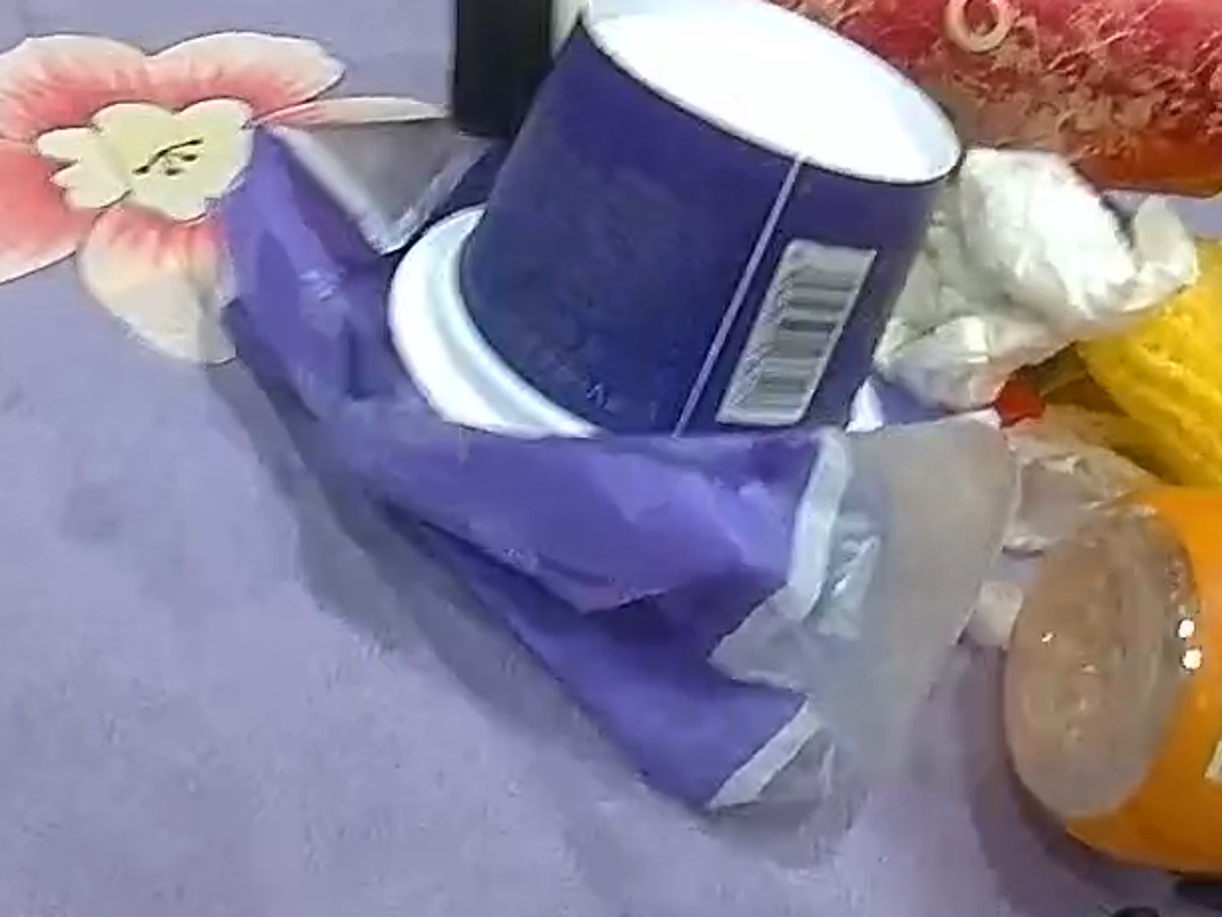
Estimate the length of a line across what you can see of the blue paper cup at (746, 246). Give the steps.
True size ≈ 6.0 cm
Edges: (516, 139), (885, 311)
Apparent size = √((885 - 516)² + (311 - 139)²) = 407 px
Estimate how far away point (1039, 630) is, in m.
0.192
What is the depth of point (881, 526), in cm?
16.2
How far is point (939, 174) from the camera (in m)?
0.166
